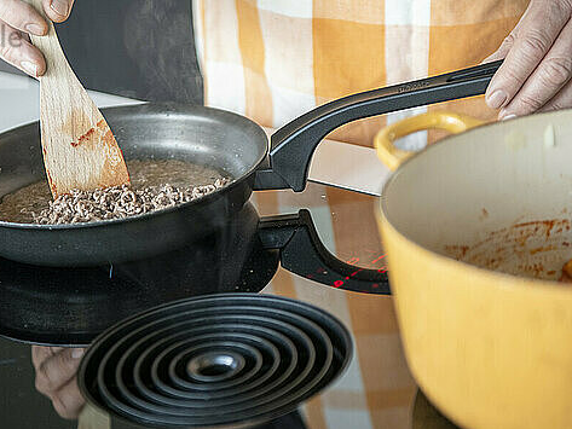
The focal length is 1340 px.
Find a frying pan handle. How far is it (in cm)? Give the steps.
Pixel: (354, 109)
Edge pixels: (255, 172), (502, 61)
Size in the image = √((502 - 255)² + (172 - 61)²) = 271 px
True size ≈ 18.8 cm
Depth = focal length · true size / size in the image = 1340 · 18.8 / 271 = 93.0 cm
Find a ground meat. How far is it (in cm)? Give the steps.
Pixel: (119, 202)
Edge pixels: (34, 214), (230, 180)
Size in the image = √((230 - 34)² + (214 - 180)²) = 199 px
True size ≈ 14.5 cm
Depth = focal length · true size / size in the image = 1340 · 14.5 / 199 = 97.6 cm
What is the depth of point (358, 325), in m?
0.829
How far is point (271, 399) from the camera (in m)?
0.774
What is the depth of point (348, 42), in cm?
115.7
